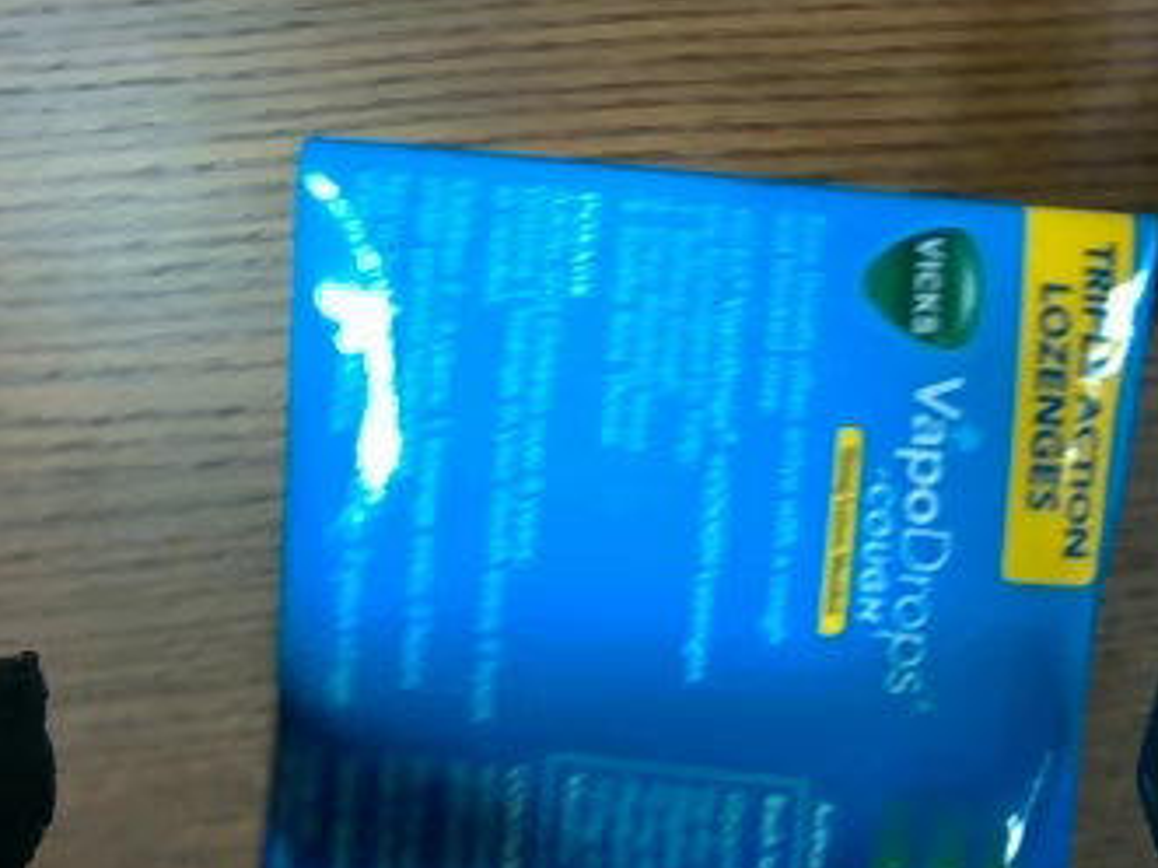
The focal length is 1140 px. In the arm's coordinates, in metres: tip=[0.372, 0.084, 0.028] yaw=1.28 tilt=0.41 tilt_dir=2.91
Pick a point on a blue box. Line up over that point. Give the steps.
Blue box: pixel (715, 414)
Where the gripper would land: (595, 687)
Error right in the picture: about 0.011 m
Error up in the picture: about 0.024 m
Picture right, in the arm's axes = (cos(yaw), sin(yaw)) = (cos(1.28), sin(1.28)) = (0.287, 0.958)
Picture up, in the arm's axes = (-sin(yaw), cos(yaw)) = (-0.958, 0.287)
Move = error right * picture right + error up * picture up = 0.011 * (0.287, 0.958) + 0.024 * (-0.958, 0.287) = (-0.020, 0.017) m
New position = tip + move = (0.372, 0.084) + (-0.020, 0.017) = (0.352, 0.101) m
Length of the move = sqrt((-0.020)^2 + 0.017^2) = 0.026 m
Lined up to begin with (within 0.02 m)? 0.026 >= 0.02, so no
